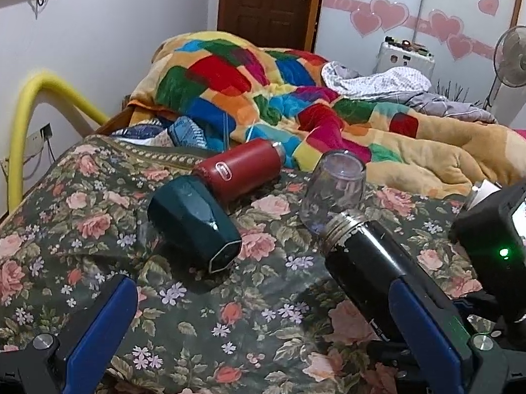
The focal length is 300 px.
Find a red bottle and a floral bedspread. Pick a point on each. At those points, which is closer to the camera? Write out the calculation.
Red bottle: pixel (233, 173), depth ≈ 34.9 cm
Floral bedspread: pixel (247, 366), depth ≈ 22.5 cm
Comparison: 22.5 < 34.9
Closer to the camera: floral bedspread
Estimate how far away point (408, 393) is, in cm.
12.6
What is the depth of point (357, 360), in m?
0.231
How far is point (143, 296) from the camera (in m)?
0.266
